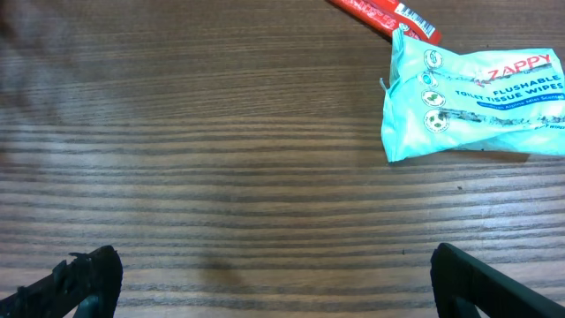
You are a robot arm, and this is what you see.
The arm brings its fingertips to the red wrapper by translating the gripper 0.074 m to the right, 0.076 m up and 0.160 m forward.
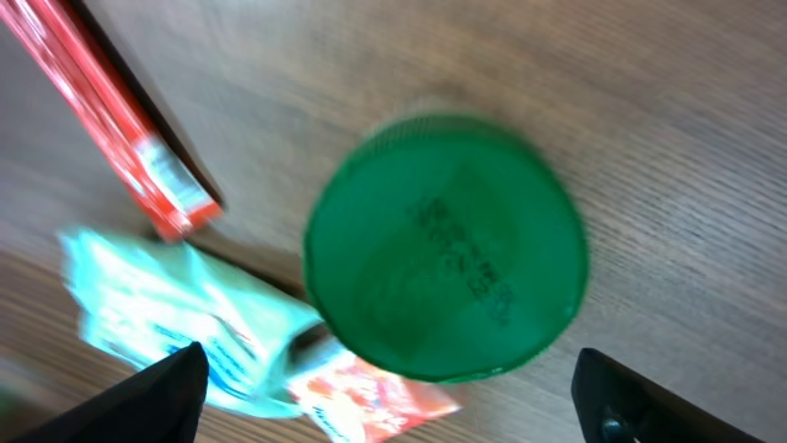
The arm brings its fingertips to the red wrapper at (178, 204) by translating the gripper 0.096 m to the left, 0.003 m up and 0.094 m forward.
